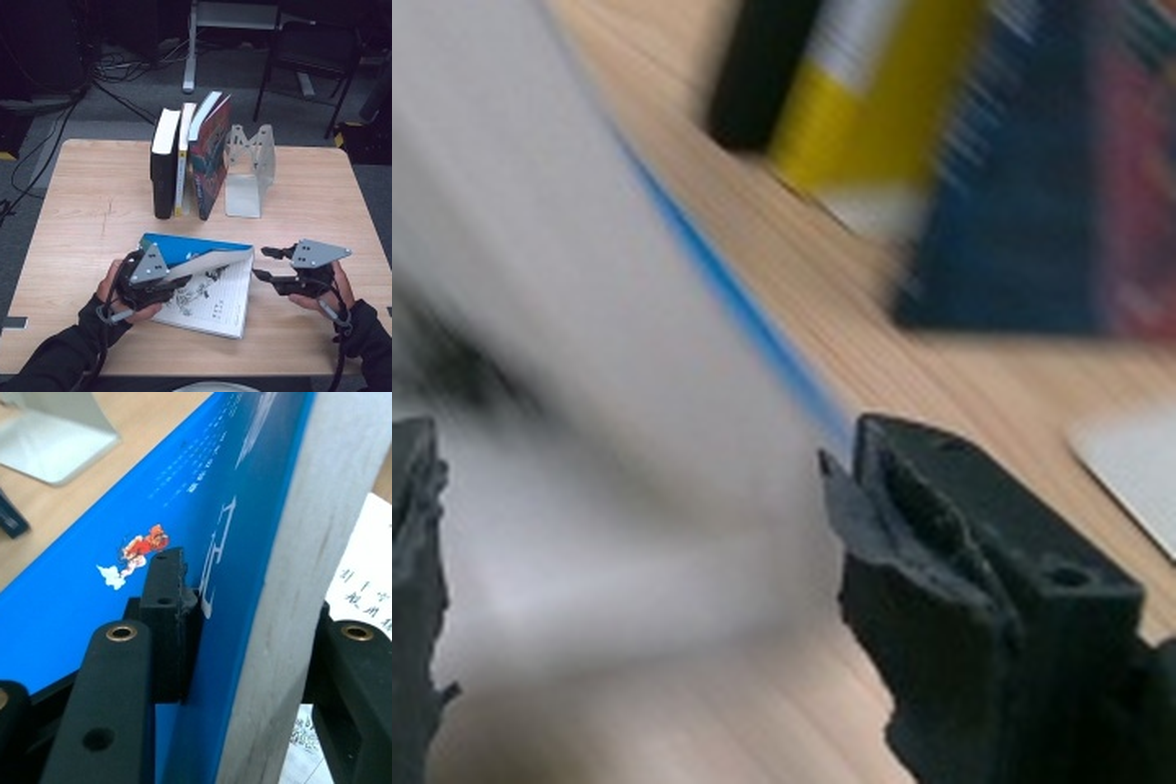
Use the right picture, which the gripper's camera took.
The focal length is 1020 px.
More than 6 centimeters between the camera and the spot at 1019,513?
Yes
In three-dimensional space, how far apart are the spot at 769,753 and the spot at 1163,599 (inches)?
Just about 4.4 inches.
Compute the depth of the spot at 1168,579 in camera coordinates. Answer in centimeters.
26.4 centimeters from the camera.
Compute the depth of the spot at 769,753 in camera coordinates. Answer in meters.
About 0.196 meters from the camera.
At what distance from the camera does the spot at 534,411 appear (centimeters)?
The depth is 19.1 centimeters.
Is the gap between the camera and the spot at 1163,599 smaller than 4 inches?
No
